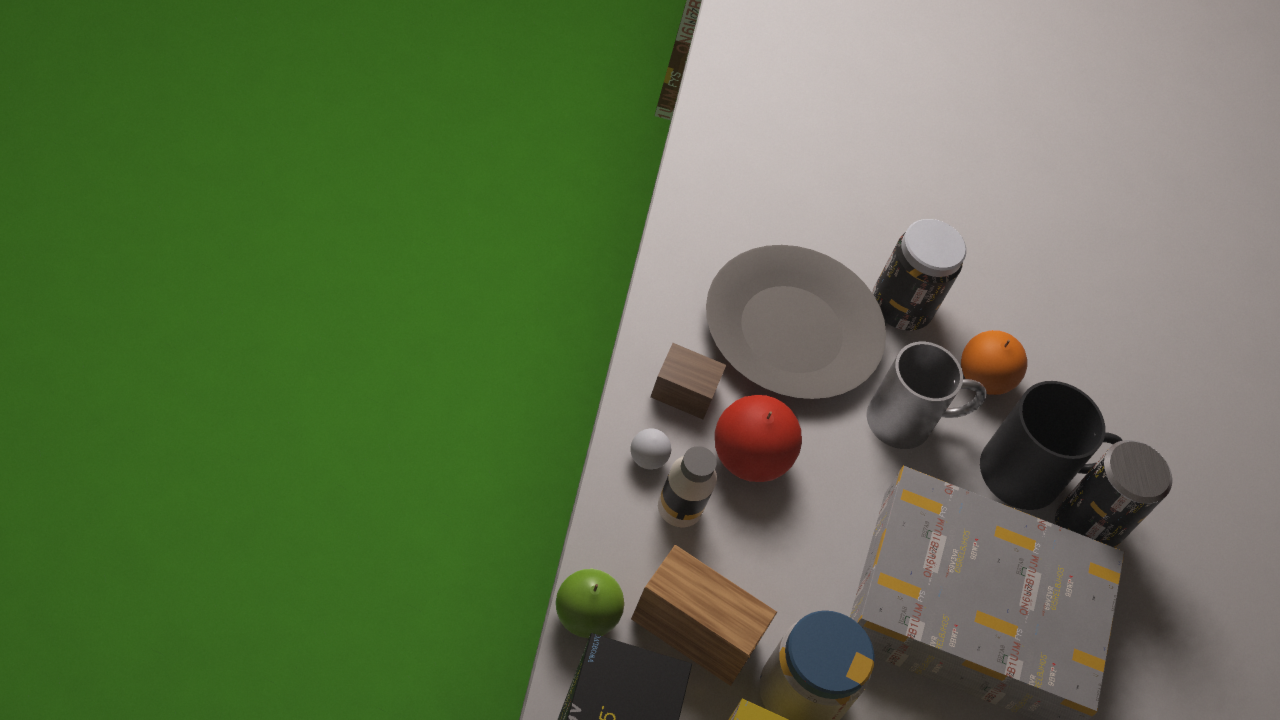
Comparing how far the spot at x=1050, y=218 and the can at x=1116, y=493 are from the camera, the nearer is the can at x=1116, y=493.
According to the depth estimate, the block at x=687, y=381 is 1.49 m from the camera.
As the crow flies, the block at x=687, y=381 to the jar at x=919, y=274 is 0.26 m.
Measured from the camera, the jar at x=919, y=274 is 1.55 m away.
